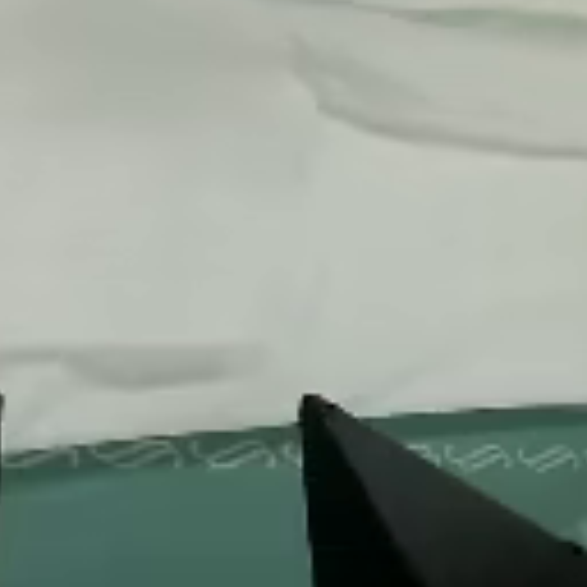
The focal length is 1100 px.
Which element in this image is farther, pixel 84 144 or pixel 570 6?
pixel 570 6

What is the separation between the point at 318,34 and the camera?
371 mm

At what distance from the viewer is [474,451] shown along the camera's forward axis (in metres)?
0.414

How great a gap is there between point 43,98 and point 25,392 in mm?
87

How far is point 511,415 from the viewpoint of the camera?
16.70 inches

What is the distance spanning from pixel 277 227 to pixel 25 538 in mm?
128

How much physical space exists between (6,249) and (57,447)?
2.39 inches

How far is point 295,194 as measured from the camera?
14.48 inches

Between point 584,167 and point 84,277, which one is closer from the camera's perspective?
point 84,277

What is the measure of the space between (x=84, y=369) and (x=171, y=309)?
3.4 centimetres

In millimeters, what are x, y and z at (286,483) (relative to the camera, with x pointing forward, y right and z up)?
(368, -2, -63)

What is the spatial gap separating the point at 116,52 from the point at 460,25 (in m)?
0.137

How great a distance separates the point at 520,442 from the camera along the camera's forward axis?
0.426m

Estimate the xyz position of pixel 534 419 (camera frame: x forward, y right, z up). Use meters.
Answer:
(0.430, 0.090, -0.048)

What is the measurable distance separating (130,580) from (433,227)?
0.162 meters

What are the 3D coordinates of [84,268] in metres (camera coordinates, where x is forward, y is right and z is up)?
(0.327, -0.062, 0.008)

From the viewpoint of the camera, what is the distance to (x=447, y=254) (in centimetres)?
40.4

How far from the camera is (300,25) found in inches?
14.44

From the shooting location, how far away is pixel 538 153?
42.7 cm

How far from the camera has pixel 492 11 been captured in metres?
0.412
